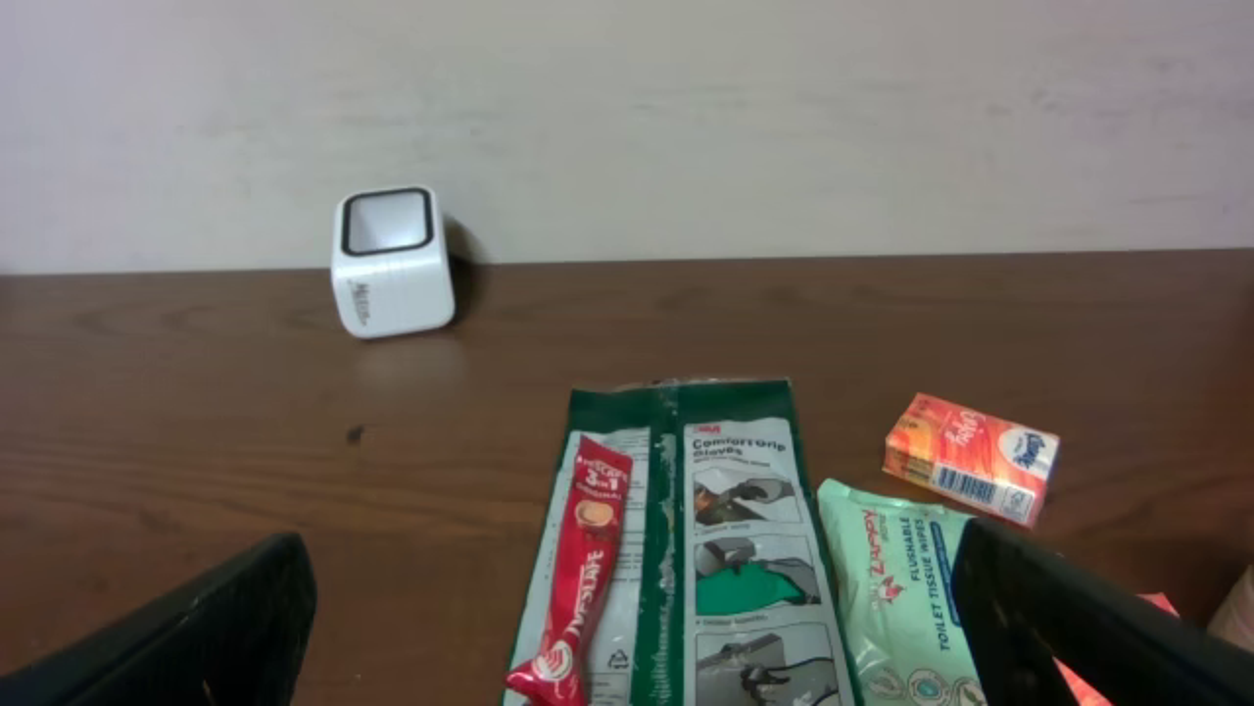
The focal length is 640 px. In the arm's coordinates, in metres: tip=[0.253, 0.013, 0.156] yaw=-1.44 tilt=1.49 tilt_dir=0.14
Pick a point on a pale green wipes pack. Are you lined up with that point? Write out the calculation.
Pale green wipes pack: at (894, 536)
Where the gripper would land if lowered straight down: below the image
Error right in the image: about 0.108 m
Error up in the image: about 0.134 m
Image right, in the arm's axes = (cos(yaw), sin(yaw)) = (cos(-1.44), sin(-1.44)) = (0.130, -0.991)
Image up, in the arm's axes = (-sin(yaw), cos(yaw)) = (0.991, 0.130)
Move = error right * image right + error up * image up = 0.108 * (0.130, -0.991) + 0.134 * (0.991, 0.130) = (0.147, -0.090) m
Target = tip + move = (0.253, 0.013) + (0.147, -0.090) = (0.400, -0.077) m
Length of the move = sqrt(0.147^2 + (-0.090)^2) = 0.172 m
Lined up (within 0.02 m)? 0.172 >= 0.02, so no
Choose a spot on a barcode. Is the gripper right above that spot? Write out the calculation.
Barcode: at (955, 481)
Where the gripper would land if lowered straight down: below the image
Error right in the image: about 0.162 m
Error up in the image: about 0.187 m
Image right, in the arm's axes = (cos(yaw), sin(yaw)) = (cos(-1.44), sin(-1.44)) = (0.130, -0.991)
Image up, in the arm's axes = (-sin(yaw), cos(yaw)) = (0.991, 0.130)
Move = error right * image right + error up * image up = 0.162 * (0.130, -0.991) + 0.187 * (0.991, 0.130) = (0.206, -0.136) m
Target = tip + move = (0.253, 0.013) + (0.206, -0.136) = (0.459, -0.123) m
Length of the move = sqrt(0.206^2 + (-0.136)^2) = 0.247 m
Lined up (within 0.02 m)? 0.247 >= 0.02, so no
